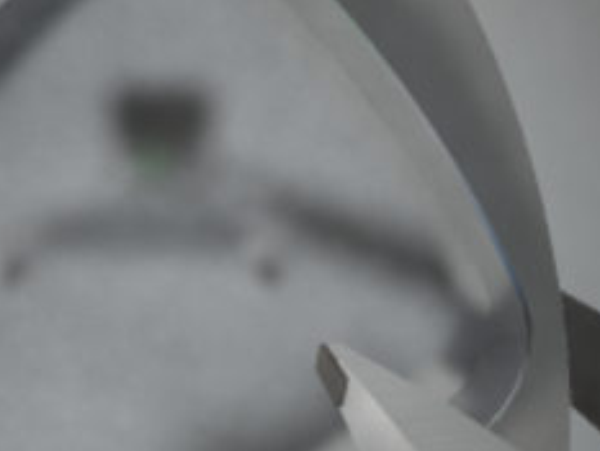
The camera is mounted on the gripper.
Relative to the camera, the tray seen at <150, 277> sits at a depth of 14.1 centimetres.
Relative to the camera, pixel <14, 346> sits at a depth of 13.3 centimetres.
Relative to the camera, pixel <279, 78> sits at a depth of 14.0 centimetres.
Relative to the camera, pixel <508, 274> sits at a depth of 14.9 centimetres.
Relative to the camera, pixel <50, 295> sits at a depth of 13.3 centimetres.
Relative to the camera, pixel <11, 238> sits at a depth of 12.6 centimetres.
